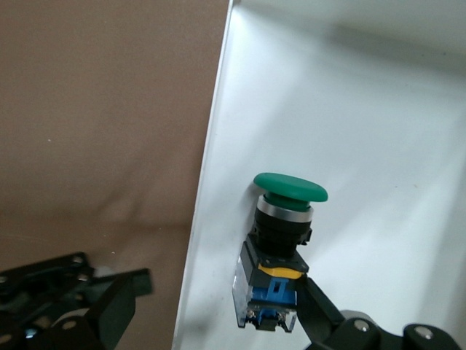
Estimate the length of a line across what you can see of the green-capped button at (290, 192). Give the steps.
Actual span ≈ 5.1 cm
Opposite edges: (255, 184), (323, 201)
Span in the image = √((323 - 255)² + (201 - 184)²) = 70 px
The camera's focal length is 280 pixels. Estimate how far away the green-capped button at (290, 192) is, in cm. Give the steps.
Distance from the camera = focal length · actual span / span in the image = 280 · 5.1 / 70 = 20.4 cm
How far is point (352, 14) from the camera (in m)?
0.223
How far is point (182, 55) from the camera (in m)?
0.230
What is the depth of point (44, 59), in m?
0.220
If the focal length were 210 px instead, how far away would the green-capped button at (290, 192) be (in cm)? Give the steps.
Distance from the camera = focal length · actual span / span in the image = 210 · 5.1 / 70 = 15.3 cm
